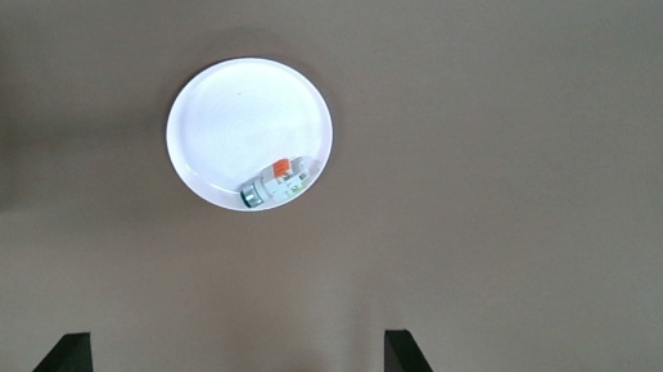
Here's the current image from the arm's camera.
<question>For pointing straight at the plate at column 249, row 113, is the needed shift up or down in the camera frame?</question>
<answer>Nudge it up.</answer>
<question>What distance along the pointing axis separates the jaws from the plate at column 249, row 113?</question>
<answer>The plate at column 249, row 113 is 406 mm ahead.</answer>
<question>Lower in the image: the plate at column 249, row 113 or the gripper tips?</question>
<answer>The gripper tips are lower in the image.</answer>
